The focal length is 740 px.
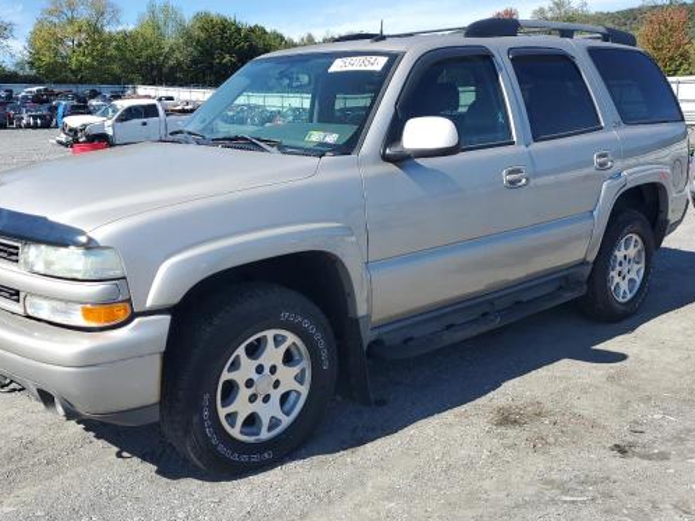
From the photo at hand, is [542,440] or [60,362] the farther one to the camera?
[542,440]

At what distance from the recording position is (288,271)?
367 centimetres

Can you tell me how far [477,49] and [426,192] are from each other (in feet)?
3.63

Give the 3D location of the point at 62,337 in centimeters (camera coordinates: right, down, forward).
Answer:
(-114, 31, 293)

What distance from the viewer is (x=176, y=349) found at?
3.14 m

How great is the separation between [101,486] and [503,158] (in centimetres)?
275

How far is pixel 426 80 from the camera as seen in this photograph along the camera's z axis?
159 inches

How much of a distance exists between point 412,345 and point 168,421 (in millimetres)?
1382

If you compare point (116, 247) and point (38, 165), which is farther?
point (38, 165)

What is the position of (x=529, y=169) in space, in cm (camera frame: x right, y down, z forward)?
(108, -54, 445)

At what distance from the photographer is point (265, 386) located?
340 cm

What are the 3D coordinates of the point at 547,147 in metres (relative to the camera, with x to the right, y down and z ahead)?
(1.24, -0.70, 4.62)

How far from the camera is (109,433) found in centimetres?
384

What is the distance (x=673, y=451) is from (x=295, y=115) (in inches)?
101

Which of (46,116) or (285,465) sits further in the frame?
(46,116)

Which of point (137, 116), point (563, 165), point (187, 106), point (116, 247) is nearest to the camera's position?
point (116, 247)

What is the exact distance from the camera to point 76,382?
9.41ft

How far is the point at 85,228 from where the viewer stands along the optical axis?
9.36 feet

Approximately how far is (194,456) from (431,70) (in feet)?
7.76

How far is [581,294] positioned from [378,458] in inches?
87.1

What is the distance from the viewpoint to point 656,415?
4.06 metres

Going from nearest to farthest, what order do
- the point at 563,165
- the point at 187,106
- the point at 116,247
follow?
the point at 116,247, the point at 563,165, the point at 187,106

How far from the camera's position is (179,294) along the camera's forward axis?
297 cm
